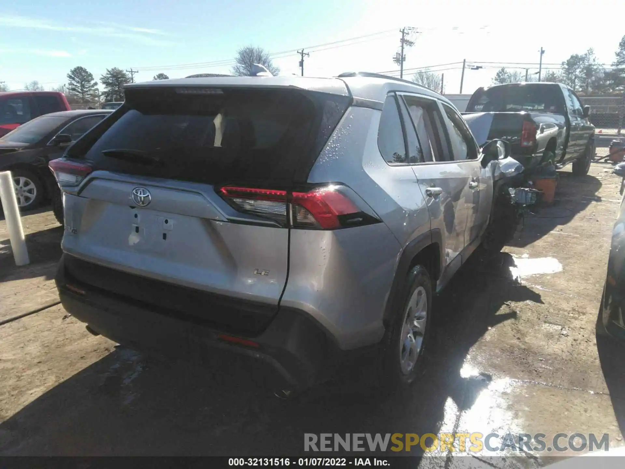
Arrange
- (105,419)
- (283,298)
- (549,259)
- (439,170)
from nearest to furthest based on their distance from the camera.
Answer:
1. (283,298)
2. (105,419)
3. (439,170)
4. (549,259)

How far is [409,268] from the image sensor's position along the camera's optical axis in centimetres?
266

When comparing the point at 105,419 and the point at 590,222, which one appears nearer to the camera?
the point at 105,419

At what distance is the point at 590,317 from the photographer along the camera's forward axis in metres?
4.07

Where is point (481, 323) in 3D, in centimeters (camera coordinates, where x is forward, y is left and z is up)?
(396, -141, -75)

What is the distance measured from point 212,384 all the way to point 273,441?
66 centimetres

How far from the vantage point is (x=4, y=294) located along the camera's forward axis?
4.40 meters

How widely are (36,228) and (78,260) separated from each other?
193 inches

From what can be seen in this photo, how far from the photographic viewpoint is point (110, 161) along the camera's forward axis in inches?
95.9

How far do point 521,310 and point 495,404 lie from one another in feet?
5.17

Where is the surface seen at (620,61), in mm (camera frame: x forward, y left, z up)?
(68062, -44230, 24764)

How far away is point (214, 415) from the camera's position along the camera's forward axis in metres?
2.74

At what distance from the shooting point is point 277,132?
217 centimetres

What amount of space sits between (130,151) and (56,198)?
14.8ft

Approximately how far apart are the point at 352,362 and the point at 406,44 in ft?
194

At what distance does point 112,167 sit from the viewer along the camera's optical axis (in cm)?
241

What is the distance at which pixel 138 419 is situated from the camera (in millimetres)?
2684

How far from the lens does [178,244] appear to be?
86.4 inches

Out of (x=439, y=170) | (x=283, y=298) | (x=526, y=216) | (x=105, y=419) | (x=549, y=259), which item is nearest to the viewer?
(x=283, y=298)

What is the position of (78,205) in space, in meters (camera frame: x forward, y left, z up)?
(2.53, 1.25, 0.16)

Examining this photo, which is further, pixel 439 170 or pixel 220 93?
pixel 439 170

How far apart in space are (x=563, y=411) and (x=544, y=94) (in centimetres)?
870
